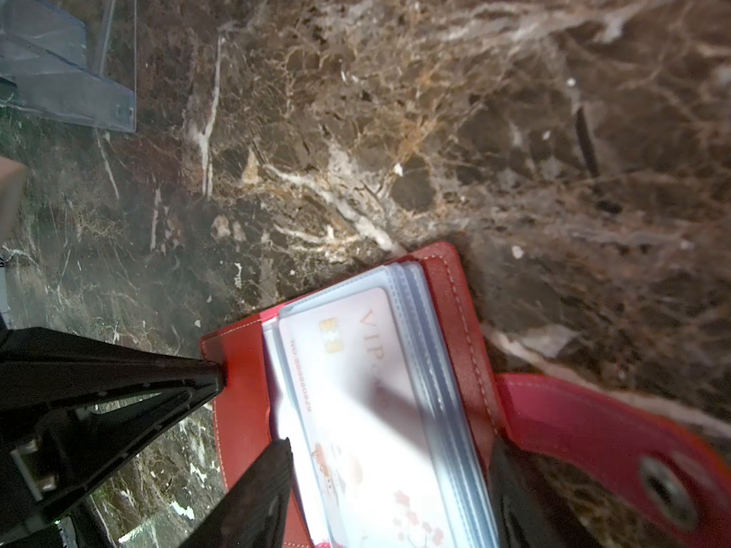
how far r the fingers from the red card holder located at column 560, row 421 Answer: about 2.0 inches
